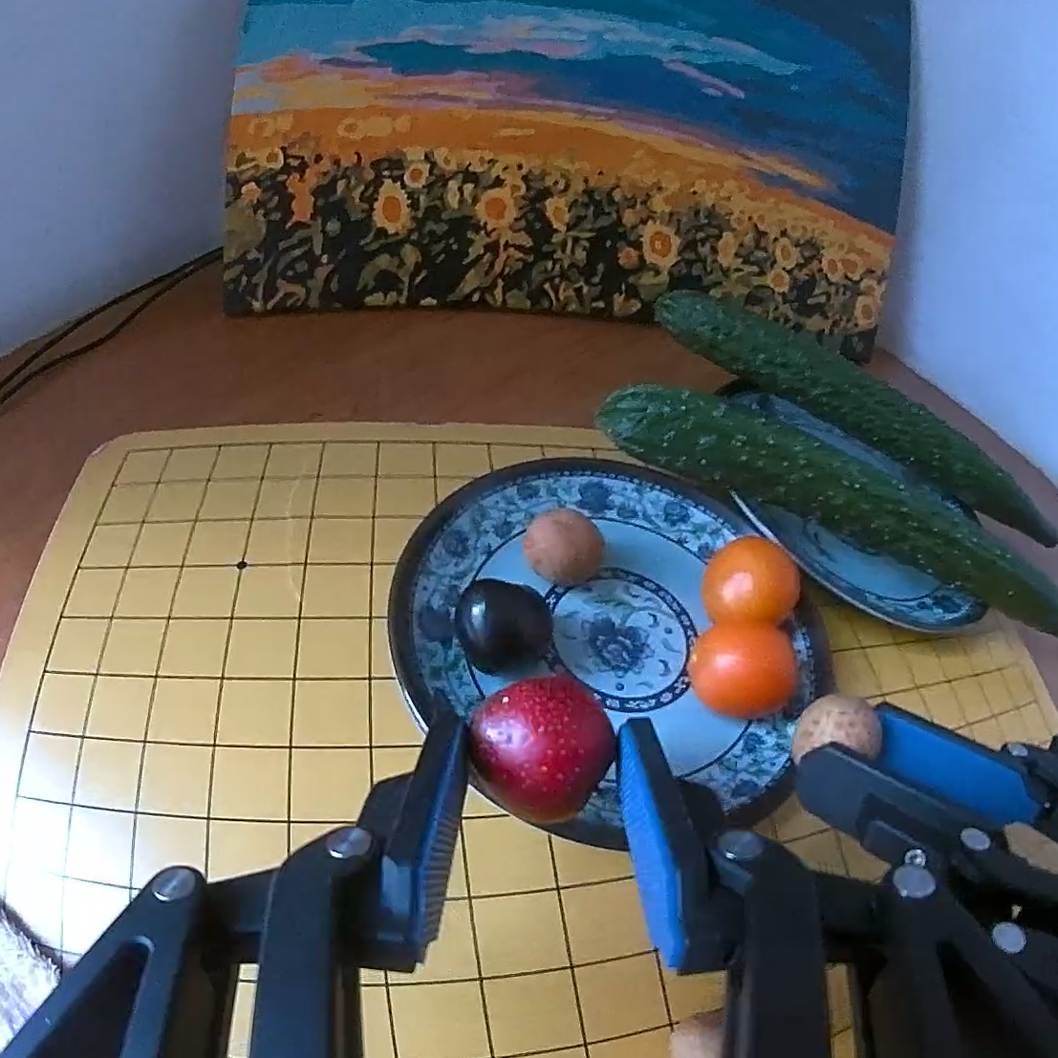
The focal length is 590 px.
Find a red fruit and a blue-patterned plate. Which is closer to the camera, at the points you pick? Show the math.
Red fruit: pixel (542, 741), depth: about 10.8 cm
Blue-patterned plate: pixel (627, 629), depth: about 19.2 cm
Depths: 10.8 < 19.2
Closer: red fruit
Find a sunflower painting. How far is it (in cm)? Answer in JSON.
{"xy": [552, 119], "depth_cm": 27.1}
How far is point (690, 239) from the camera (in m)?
0.332
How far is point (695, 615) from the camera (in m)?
0.201
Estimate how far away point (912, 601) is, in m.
0.227
